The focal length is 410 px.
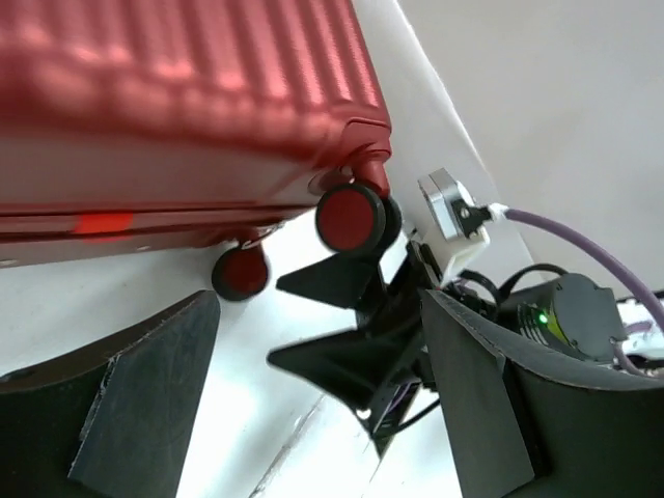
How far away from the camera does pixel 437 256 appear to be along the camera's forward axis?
0.298 metres

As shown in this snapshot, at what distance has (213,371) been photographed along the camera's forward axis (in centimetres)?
41.4

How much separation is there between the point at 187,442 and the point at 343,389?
0.188 meters

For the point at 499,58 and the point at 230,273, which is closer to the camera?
the point at 230,273

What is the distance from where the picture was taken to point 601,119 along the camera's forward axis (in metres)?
0.572

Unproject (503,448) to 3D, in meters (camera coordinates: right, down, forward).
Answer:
(0.033, 0.038, 0.080)

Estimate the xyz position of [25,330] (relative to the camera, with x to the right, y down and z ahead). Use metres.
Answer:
(-0.246, 0.060, 0.318)

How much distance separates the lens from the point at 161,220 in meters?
0.304

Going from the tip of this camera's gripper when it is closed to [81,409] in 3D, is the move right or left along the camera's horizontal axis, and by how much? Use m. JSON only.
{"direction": "left", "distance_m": 0.038}

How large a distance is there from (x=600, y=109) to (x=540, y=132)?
0.081 meters

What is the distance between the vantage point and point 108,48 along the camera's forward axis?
181mm

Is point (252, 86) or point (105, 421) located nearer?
point (105, 421)

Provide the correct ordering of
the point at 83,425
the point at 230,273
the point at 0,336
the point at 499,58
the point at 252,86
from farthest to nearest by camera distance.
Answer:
the point at 499,58 > the point at 230,273 > the point at 0,336 > the point at 252,86 > the point at 83,425

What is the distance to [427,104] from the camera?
0.675 m

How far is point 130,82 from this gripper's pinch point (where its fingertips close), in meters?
0.137

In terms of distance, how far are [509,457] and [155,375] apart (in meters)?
0.080

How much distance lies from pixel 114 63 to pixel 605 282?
80.2 centimetres

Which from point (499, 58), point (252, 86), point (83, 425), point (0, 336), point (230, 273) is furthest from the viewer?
point (499, 58)

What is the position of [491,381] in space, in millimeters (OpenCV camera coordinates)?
(33, 27, 85)

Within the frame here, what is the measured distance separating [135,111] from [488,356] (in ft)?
0.622

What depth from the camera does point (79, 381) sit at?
7.0 cm

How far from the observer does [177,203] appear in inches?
11.10

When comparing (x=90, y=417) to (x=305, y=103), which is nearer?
(x=90, y=417)

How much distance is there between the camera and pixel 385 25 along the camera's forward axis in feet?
2.108

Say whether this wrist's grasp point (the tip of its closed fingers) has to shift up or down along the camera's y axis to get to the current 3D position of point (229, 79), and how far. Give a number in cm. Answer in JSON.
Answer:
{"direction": "up", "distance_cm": 11.3}

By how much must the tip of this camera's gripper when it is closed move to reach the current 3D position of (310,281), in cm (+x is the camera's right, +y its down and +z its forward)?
(-1.6, 0.8, 22.1)

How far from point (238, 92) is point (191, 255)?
249mm
